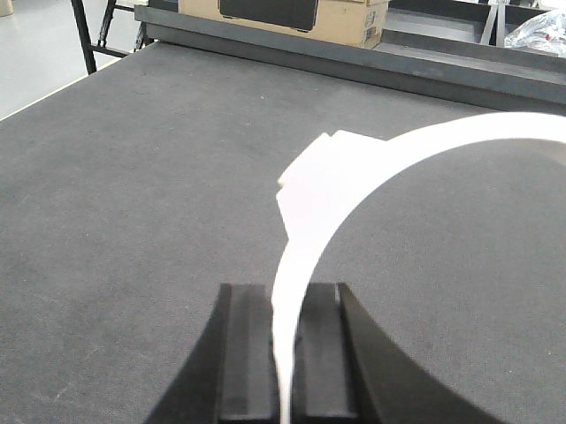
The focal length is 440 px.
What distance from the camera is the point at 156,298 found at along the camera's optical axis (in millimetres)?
503

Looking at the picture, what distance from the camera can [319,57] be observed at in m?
1.001

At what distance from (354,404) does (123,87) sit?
965mm

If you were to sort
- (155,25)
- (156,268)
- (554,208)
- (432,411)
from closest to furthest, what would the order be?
(432,411)
(156,268)
(554,208)
(155,25)

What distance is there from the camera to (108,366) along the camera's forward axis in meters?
0.435

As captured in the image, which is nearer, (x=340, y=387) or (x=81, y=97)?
(x=340, y=387)

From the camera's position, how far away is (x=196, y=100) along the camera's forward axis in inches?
35.53

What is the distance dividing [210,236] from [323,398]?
1.711ft

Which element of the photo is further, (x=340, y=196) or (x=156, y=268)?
(x=156, y=268)

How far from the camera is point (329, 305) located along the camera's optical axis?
102 millimetres

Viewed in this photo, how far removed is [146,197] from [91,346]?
24.8 centimetres

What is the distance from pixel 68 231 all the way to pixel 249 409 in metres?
0.574

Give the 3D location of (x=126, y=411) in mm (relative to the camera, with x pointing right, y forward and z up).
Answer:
(-142, 403, -194)

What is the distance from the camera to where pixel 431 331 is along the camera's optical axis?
0.485 meters

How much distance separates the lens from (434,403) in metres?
0.068

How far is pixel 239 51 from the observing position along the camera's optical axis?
42.43 inches

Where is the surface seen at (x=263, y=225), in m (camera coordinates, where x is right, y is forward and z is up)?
(-0.028, 0.611, -0.038)

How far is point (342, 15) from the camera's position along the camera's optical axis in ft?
3.249

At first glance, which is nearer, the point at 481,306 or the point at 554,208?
the point at 481,306

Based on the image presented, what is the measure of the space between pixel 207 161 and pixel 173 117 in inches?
6.52

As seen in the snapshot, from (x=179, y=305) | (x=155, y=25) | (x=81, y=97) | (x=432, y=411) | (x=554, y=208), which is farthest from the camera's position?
(x=155, y=25)

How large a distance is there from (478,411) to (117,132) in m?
0.807

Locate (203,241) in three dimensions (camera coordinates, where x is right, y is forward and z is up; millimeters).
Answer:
(-104, 580, -57)
